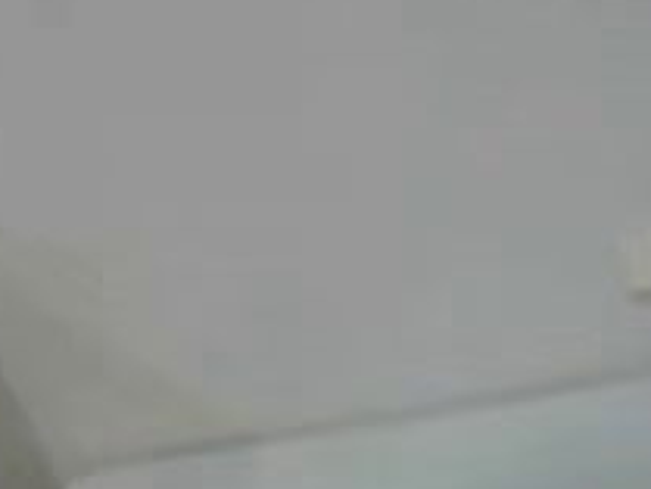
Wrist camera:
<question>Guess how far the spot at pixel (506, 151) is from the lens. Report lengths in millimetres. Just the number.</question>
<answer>698</answer>
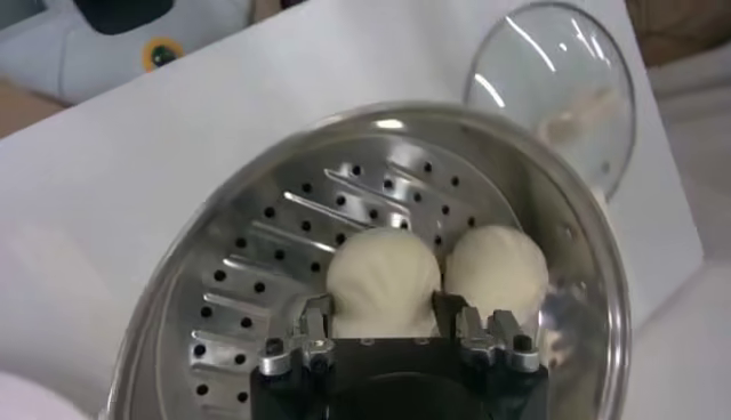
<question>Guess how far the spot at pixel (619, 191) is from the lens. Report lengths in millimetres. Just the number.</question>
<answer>542</answer>
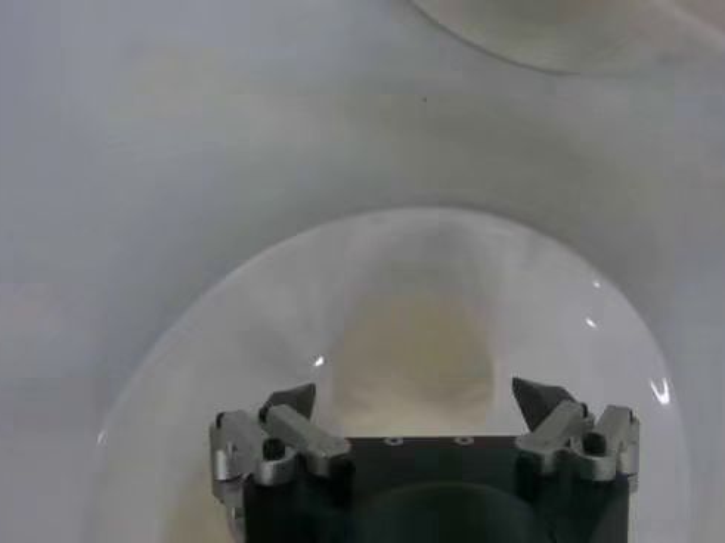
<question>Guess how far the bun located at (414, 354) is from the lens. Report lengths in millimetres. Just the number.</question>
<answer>249</answer>
